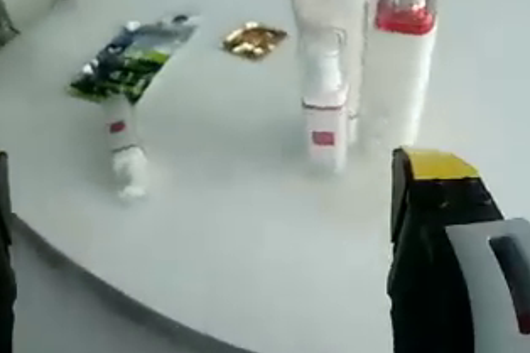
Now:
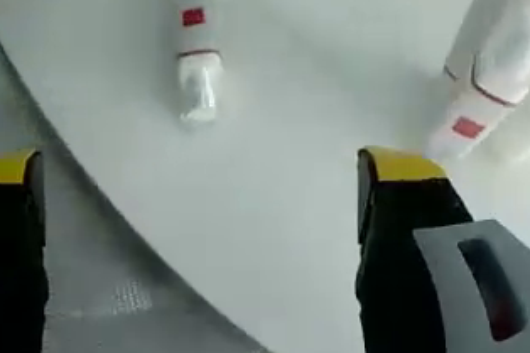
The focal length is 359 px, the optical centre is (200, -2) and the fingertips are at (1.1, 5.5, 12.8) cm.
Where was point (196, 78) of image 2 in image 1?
[126, 166]
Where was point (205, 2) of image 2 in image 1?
[125, 115]
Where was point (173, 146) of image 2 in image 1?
[116, 218]
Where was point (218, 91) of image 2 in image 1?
[144, 173]
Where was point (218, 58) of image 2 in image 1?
[141, 151]
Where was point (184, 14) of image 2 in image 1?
[111, 126]
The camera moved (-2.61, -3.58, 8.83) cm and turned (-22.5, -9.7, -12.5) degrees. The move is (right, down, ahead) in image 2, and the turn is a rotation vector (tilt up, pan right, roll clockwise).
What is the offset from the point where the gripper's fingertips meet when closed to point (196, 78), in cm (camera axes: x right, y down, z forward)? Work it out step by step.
Same point in image 1: (126, 166)
Lens distortion: too large to triangulate
Depth: about 21.3 cm
Right of the camera = (x - centre x) * depth / focal length = (196 - 200) * 21.3 / 359 = -0.2 cm
Down from the camera = (y - centre y) * depth / focal length = (78 - (-2)) * 21.3 / 359 = 4.7 cm
From the fingertips = (right, down, depth) - fingertips = (-0.2, 4.7, 21.3) - (1.1, 5.5, 12.8) = (-1.3, -0.8, 8.5) cm
Between the fingers? no
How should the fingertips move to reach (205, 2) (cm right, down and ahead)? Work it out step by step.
Same point in image 1: (125, 115)
Lens distortion: too large to triangulate
Depth: about 25.5 cm
Right of the camera = (x - centre x) * depth / focal length = (205 - 200) * 25.5 / 359 = 0.4 cm
Down from the camera = (y - centre y) * depth / focal length = (2 - (-2)) * 25.5 / 359 = 0.3 cm
From the fingertips = (right, down, depth) - fingertips = (0.4, 0.3, 25.5) - (1.1, 5.5, 12.8) = (-0.7, -5.2, 12.7) cm
Between the fingers? no
